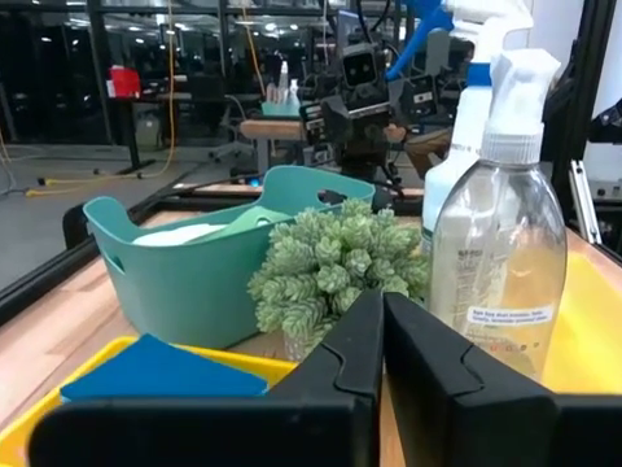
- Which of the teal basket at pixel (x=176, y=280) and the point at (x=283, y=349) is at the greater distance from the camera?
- The point at (x=283, y=349)
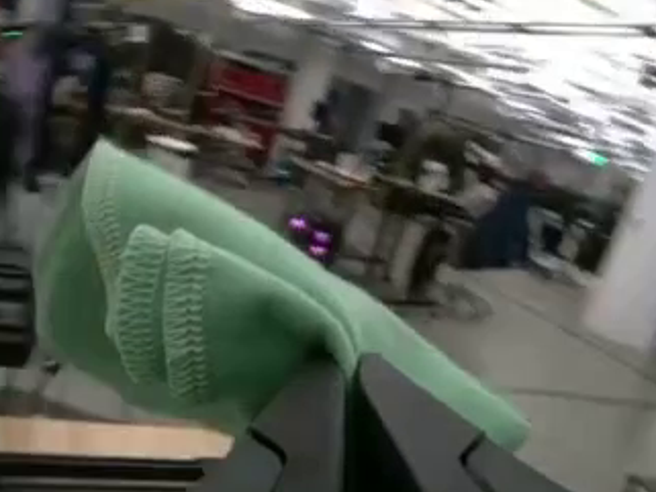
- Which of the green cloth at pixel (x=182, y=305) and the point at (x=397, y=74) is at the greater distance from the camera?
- The point at (x=397, y=74)
